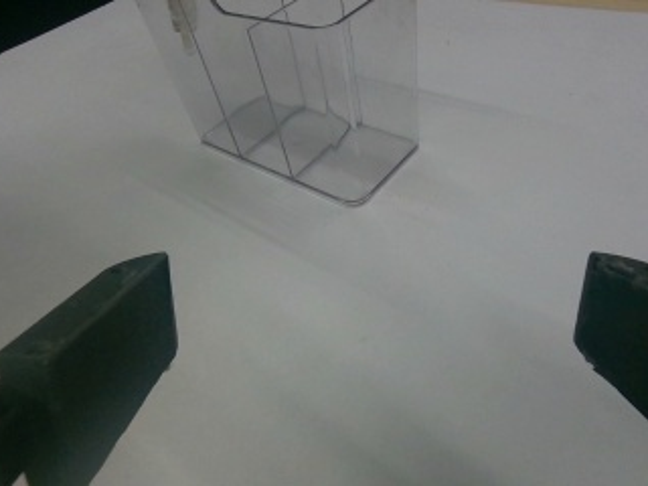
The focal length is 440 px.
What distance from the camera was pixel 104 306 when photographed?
0.07 meters

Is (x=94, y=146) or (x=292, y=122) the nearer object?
(x=292, y=122)

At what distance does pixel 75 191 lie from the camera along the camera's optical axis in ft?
0.87

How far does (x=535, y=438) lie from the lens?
13.2cm

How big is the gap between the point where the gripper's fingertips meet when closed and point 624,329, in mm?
56

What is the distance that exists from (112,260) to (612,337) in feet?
0.69

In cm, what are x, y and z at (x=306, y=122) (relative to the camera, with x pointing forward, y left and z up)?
(18.9, 0.7, 5.2)

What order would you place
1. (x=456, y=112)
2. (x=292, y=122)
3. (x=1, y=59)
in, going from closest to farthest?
(x=292, y=122) → (x=456, y=112) → (x=1, y=59)

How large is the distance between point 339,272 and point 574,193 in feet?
0.36

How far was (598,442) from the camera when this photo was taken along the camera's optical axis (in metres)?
0.13

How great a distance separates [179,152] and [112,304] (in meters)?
0.22

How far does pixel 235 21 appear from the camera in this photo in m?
0.17

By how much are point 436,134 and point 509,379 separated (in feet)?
0.46

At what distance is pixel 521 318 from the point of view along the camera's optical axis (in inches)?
6.26

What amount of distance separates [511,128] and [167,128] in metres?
0.22

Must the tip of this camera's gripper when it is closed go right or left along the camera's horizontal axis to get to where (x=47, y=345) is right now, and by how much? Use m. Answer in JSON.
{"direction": "left", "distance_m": 0.048}

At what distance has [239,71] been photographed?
19.5 centimetres

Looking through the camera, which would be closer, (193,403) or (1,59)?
(193,403)

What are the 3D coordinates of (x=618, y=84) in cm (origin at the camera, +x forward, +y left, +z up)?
(24.2, -16.6, 9.0)

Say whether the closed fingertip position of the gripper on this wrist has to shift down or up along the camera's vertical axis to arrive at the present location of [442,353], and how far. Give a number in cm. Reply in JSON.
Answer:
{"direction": "down", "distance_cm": 3.3}

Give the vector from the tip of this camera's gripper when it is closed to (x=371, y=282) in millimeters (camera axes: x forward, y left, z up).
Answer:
(70, -9, -10)

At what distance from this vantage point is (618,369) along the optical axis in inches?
3.06

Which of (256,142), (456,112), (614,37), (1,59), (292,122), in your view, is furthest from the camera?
(1,59)

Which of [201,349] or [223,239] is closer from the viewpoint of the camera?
[201,349]

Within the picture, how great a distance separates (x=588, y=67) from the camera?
25.8 centimetres

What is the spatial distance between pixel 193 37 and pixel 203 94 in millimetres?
35

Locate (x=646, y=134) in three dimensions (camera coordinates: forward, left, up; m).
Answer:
(0.211, -0.159, 0.053)
